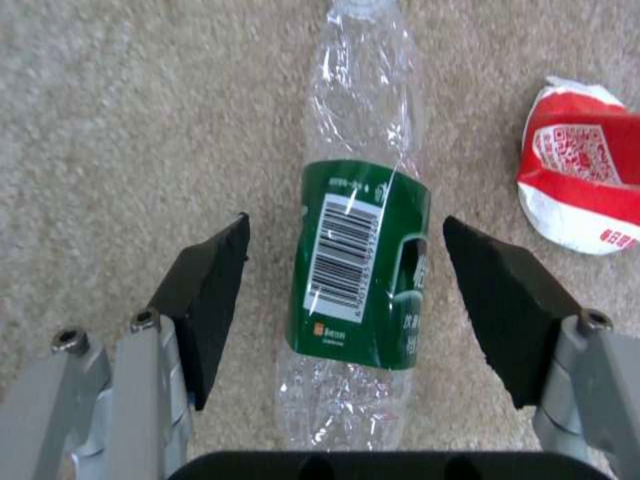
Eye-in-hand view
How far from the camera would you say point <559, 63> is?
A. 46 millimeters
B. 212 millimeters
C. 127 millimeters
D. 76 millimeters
B. 212 millimeters
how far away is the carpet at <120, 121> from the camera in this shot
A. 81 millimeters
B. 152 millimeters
B. 152 millimeters
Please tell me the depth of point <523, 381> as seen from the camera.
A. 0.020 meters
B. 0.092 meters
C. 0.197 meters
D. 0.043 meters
B. 0.092 meters
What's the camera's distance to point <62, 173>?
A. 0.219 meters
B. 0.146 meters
B. 0.146 meters
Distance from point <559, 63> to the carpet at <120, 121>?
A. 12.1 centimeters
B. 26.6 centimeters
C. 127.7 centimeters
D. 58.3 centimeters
B. 26.6 centimeters
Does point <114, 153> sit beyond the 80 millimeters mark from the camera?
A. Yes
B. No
A. Yes
